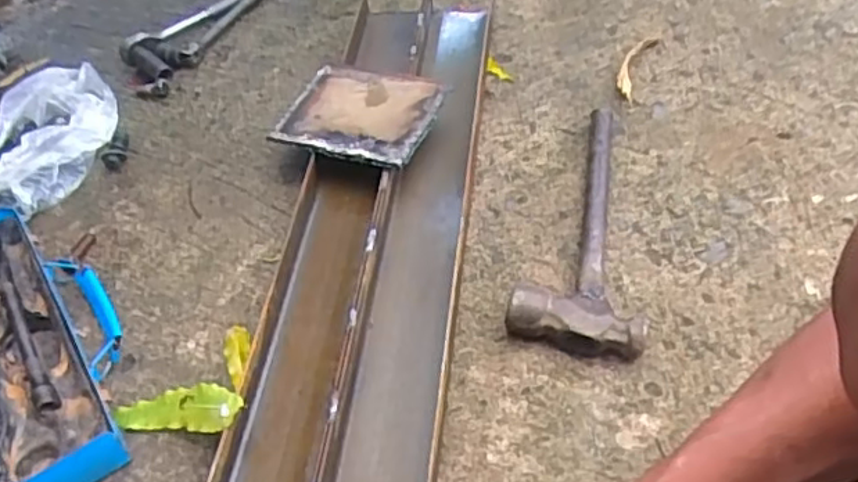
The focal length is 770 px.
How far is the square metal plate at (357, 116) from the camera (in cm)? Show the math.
Edges: (269, 139), (442, 87)
Actual size: about 17.6 cm
Size in pixels = sqrt((442 - 269)^2 + (139 - 87)^2) = 181 px
Depth = focal length * actual size / size in pixels = 770 * 17.6 / 181 = 74.9 cm
